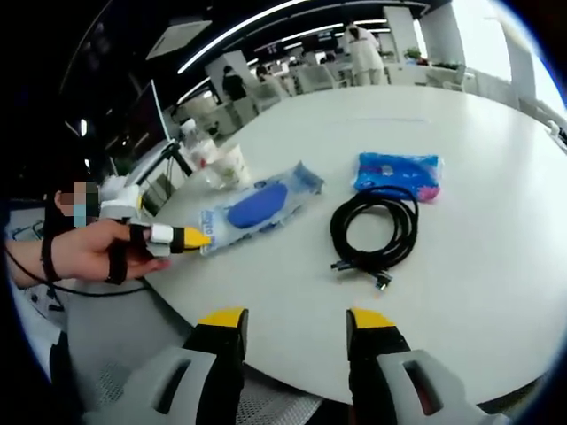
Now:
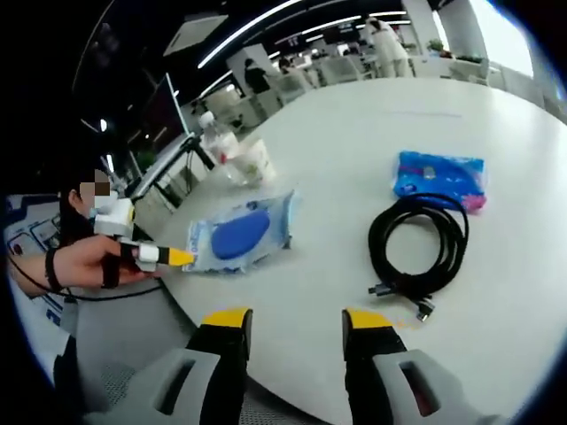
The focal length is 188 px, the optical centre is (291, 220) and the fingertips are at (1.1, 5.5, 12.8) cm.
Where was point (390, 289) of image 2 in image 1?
[349, 264]
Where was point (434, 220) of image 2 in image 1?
[390, 209]
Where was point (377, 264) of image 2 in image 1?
[339, 246]
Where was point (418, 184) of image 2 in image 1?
[376, 180]
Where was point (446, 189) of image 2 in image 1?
[402, 183]
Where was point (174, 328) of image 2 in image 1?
[163, 326]
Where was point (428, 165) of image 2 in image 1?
[386, 163]
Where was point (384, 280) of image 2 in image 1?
[345, 258]
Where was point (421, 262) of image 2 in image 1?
[377, 242]
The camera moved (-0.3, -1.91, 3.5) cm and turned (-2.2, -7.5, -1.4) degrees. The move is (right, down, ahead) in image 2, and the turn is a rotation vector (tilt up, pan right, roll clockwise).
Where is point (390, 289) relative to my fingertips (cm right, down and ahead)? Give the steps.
Same point in image 1: (349, 264)
Lens distortion: too large to triangulate
Depth ≈ 13.4 cm
Right of the camera ≈ 8.2 cm
Down from the camera ≈ 5.7 cm
From the fingertips = (right, down, depth) − fingertips = (8.2, 5.7, 13.4) − (1.1, 5.5, 12.8) = (7.1, 0.2, 0.6) cm
Between the fingers? no
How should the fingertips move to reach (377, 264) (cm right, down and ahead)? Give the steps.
Same point in image 1: (339, 246)
Lens distortion: too large to triangulate
Depth ≈ 16.2 cm
Right of the camera ≈ 8.2 cm
Down from the camera ≈ 4.2 cm
From the fingertips = (right, down, depth) − fingertips = (8.2, 4.2, 16.2) − (1.1, 5.5, 12.8) = (7.1, -1.3, 3.4) cm
Between the fingers? no
